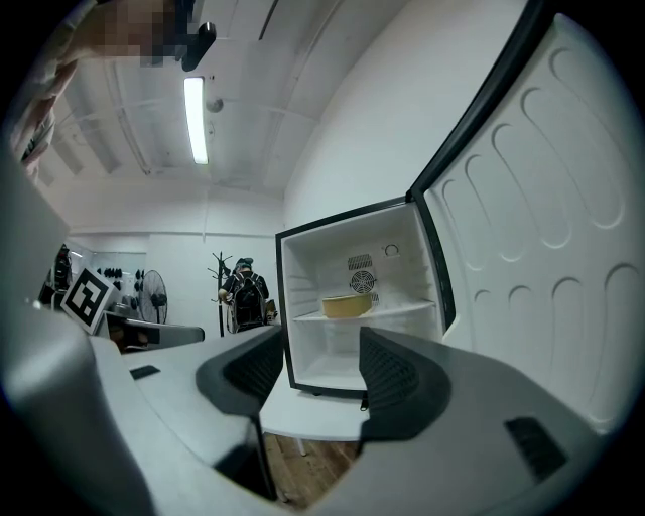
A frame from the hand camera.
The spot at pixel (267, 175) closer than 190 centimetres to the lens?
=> no
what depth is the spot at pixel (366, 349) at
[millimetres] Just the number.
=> 82
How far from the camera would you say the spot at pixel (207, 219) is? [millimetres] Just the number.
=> 2206
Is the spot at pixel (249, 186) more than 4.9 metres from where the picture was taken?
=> no
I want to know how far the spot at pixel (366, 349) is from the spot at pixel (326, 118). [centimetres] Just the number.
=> 207.6
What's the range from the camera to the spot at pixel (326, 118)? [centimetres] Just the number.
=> 138.5
